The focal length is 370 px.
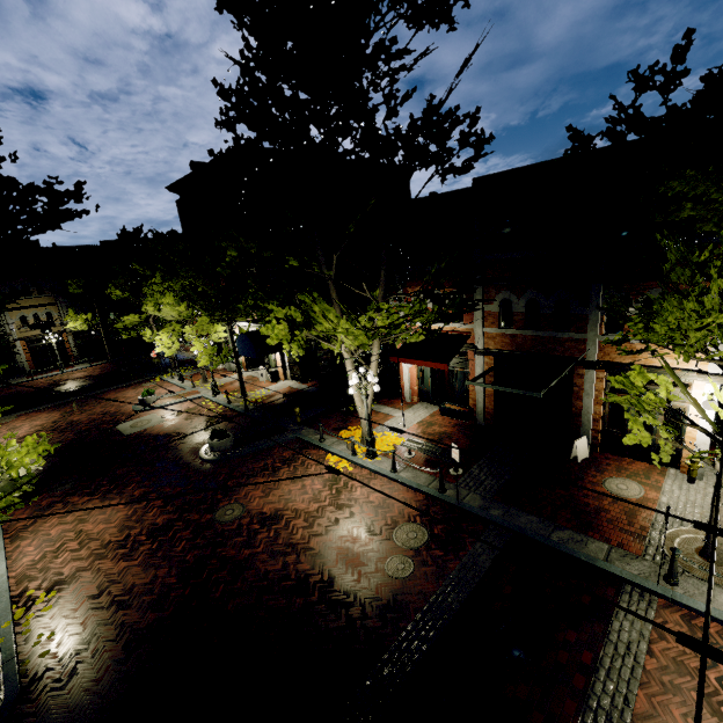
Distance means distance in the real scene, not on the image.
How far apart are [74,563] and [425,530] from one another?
10.2m

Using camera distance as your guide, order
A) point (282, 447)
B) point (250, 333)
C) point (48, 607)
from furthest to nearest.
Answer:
point (250, 333) → point (282, 447) → point (48, 607)

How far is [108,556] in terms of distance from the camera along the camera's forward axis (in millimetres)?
10833

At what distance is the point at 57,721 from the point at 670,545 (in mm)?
13509

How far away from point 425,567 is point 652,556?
17.5 ft

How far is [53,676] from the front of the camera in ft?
25.1

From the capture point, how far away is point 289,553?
1021cm

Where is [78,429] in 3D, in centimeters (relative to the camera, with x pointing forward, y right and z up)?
(2082, -1591, -384)

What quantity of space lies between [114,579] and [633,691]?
39.2ft

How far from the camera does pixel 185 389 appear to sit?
25.3 m

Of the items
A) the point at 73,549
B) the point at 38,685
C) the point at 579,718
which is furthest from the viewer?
the point at 73,549

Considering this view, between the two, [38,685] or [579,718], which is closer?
[579,718]

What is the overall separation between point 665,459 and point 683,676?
12.3 ft

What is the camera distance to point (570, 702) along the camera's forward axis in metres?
6.25

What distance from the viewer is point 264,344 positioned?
64.0 ft

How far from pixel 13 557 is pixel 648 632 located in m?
16.7

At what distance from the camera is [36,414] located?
79.2ft

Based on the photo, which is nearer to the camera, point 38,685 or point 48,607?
point 38,685

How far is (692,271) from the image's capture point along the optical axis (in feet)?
25.5

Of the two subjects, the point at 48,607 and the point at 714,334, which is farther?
the point at 48,607

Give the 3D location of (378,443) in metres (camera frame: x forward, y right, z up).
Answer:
(15.32, 0.69, -3.41)

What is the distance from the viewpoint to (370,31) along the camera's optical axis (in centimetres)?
1033

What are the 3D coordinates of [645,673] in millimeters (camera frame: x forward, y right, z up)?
(6534, 5068, -5577)
